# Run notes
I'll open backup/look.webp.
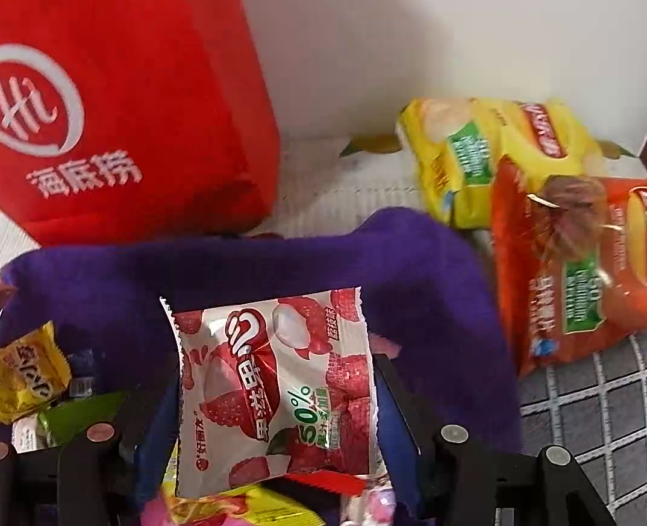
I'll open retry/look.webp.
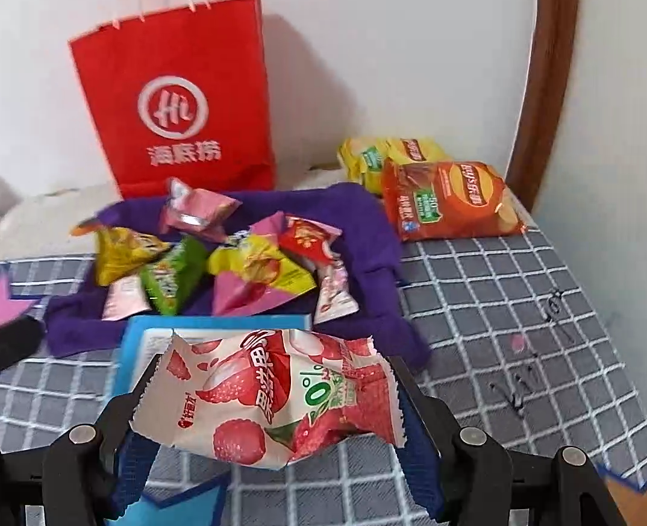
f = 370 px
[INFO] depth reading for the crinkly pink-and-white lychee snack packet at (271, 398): 4.0 inches
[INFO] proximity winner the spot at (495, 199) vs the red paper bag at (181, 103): The red paper bag at (181, 103)
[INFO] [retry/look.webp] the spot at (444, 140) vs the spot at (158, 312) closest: The spot at (158, 312)
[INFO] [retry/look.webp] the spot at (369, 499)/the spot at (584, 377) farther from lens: The spot at (584, 377)
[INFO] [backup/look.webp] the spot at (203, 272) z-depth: 8.8 inches
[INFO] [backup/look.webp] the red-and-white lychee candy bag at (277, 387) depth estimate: 4.0 inches
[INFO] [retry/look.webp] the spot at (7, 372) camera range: 11.3 inches
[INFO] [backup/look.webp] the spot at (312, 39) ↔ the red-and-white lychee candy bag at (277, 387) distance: 10.0 inches
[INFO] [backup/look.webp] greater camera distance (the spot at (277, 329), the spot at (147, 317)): The spot at (147, 317)
